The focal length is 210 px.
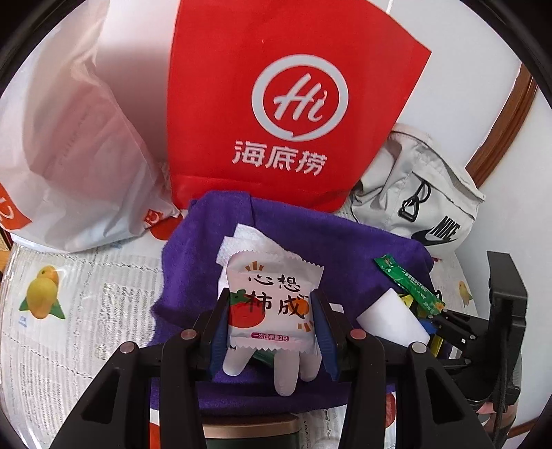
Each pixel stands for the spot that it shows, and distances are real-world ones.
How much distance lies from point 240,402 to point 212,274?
114 millimetres

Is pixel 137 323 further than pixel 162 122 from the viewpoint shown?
No

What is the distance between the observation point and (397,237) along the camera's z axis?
282 mm

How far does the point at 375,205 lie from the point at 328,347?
26.7 cm

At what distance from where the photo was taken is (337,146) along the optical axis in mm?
195

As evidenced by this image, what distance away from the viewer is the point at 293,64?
4.80 inches

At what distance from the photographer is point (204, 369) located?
0.203ft

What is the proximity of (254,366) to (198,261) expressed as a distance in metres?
0.102

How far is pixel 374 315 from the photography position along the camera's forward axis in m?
0.186

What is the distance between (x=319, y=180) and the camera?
0.233 m

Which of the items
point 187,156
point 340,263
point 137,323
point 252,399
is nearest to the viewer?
point 252,399

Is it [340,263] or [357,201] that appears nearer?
[340,263]

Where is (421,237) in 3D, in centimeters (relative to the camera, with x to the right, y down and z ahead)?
(24.3, -0.5, 28.4)

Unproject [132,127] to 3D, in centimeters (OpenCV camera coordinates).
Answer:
(-13.3, -10.7, 14.8)

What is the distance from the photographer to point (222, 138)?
0.174m

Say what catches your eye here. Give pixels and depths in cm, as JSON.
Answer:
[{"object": "folded white paper napkin", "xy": [252, 244], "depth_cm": 21.5}, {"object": "white logo", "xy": [276, 104], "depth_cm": 15.2}, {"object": "purple fleece towel", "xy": [345, 242], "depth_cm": 27.2}]

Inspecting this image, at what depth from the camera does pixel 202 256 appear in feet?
0.605

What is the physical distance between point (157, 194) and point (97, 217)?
0.088 m
